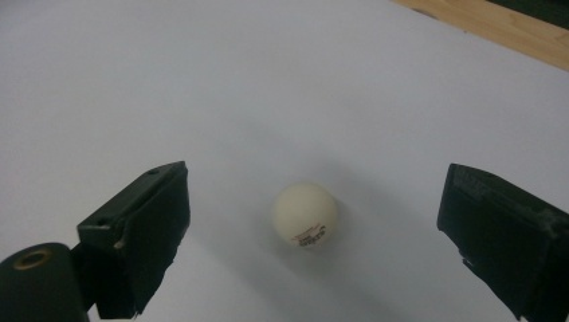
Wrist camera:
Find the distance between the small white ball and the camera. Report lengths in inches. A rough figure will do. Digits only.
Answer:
6
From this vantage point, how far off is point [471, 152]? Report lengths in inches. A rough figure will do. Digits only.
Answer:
9
